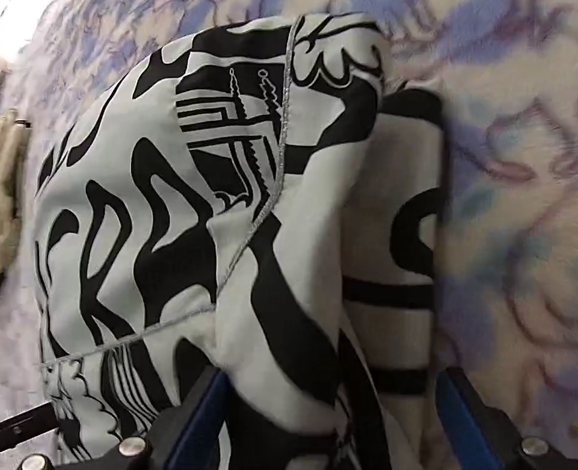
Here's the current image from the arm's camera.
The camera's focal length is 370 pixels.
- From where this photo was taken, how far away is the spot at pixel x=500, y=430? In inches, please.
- 2.7 inches.
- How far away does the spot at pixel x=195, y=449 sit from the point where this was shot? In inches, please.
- 3.2 inches.
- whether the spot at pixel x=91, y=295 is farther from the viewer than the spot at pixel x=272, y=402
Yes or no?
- Yes.
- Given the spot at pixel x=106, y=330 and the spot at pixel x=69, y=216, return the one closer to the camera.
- The spot at pixel x=106, y=330.
